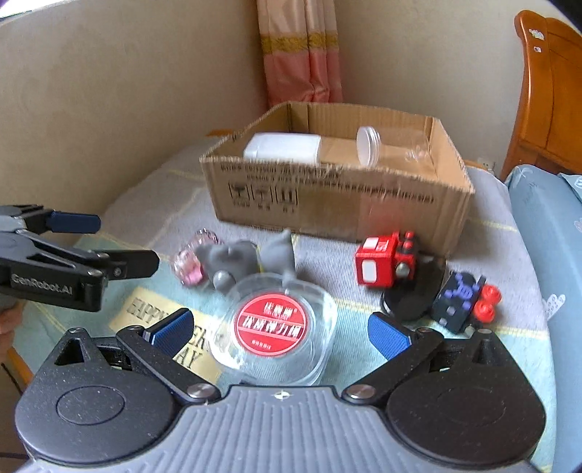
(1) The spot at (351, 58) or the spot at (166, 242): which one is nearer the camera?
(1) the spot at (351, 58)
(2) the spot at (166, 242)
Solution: 2
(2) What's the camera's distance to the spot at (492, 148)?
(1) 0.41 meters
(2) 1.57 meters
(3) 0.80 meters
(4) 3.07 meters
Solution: 3
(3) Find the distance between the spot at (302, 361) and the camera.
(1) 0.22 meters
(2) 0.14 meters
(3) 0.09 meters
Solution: 2
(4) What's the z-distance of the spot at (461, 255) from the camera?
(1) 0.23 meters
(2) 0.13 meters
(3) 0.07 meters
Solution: 1
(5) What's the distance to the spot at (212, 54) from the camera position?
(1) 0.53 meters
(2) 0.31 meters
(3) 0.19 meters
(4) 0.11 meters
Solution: 1
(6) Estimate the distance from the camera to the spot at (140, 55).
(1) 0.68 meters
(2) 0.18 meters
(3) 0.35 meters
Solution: 3
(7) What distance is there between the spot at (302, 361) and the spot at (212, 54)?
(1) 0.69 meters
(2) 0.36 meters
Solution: 1
